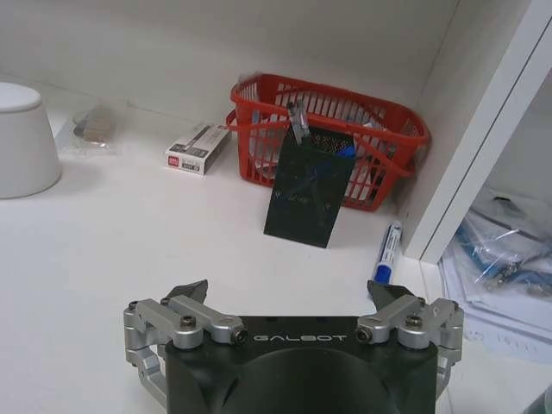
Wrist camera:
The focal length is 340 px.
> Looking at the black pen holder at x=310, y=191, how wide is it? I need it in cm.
It's about 7.0 centimeters across.
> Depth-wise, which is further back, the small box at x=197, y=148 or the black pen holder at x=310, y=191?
The small box is the farther one.
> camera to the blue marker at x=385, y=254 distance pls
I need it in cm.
Roughly 37.4 centimeters from the viewpoint.
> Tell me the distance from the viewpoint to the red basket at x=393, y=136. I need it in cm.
Its depth is about 37.4 centimeters.
